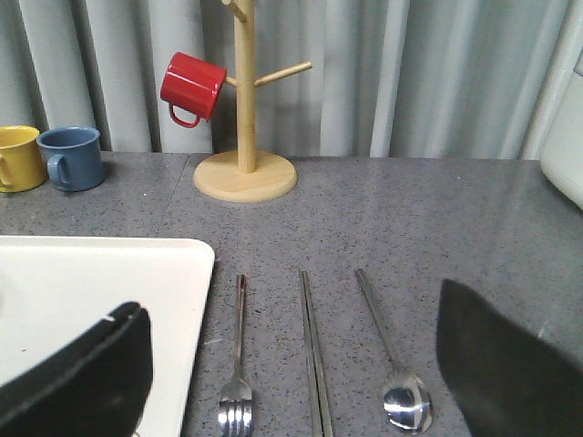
Sweeping the spoon @ <407, 405> farther from the metal fork @ <235, 404>: fingers go on which side of the spoon @ <407, 405>, right or left, in the camera view?
left
Is a leftward move in the image the correct choice for getting from the metal fork @ <235, 404> to the spoon @ <407, 405>?
no
